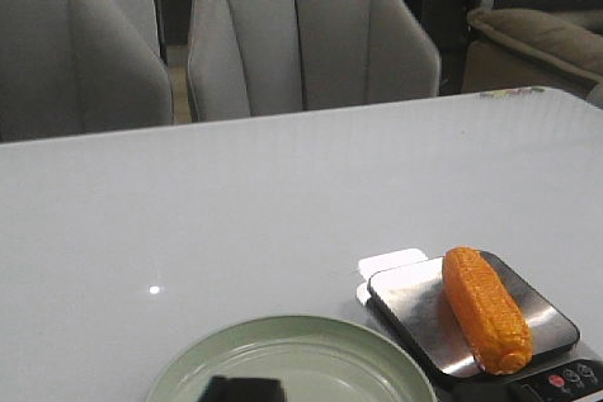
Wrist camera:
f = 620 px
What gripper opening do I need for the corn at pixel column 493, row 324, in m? 0.044 meters.
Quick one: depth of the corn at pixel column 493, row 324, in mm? 442 millimeters.
